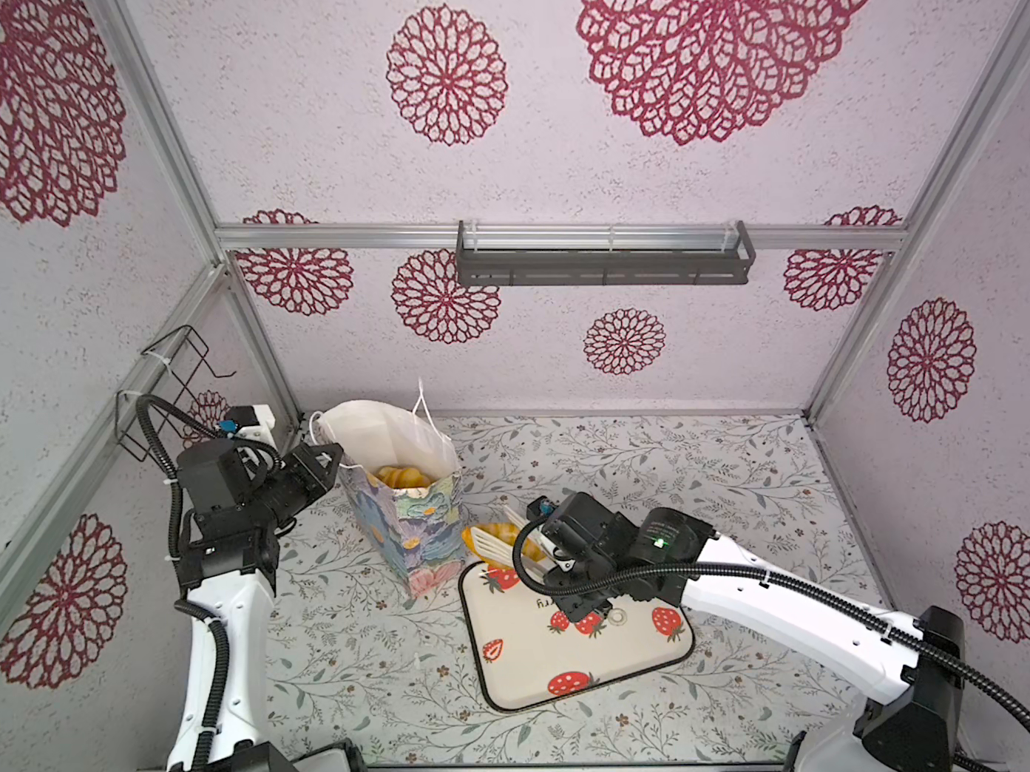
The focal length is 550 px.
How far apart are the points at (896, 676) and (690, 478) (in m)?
0.725
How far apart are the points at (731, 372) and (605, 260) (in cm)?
43.6
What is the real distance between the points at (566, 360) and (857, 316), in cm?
57.7
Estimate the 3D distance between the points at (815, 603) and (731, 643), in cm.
49.5
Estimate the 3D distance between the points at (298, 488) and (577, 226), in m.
0.634
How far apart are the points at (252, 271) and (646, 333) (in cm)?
76.6
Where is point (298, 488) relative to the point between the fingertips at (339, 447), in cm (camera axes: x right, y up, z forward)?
-1.5, -5.3, -9.8
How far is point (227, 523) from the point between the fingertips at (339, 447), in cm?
21.6
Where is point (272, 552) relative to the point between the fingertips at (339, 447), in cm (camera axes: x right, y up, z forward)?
-0.3, -11.6, -19.1
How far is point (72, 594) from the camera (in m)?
0.680
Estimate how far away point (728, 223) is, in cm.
93.7
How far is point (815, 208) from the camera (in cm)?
93.1
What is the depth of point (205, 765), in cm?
39.4
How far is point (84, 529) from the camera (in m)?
0.698
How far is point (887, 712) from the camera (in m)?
0.438
